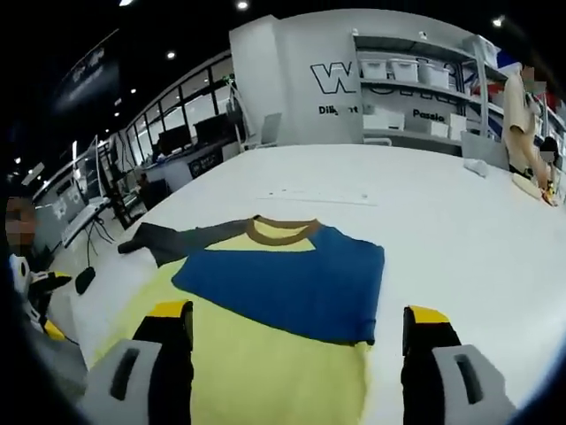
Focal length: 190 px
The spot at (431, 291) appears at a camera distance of 6.8 inches.
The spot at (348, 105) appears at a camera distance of 79.4 inches.
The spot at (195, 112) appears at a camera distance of 121.1 inches.
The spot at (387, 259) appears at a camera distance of 9.2 inches.
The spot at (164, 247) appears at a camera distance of 12.7 inches.
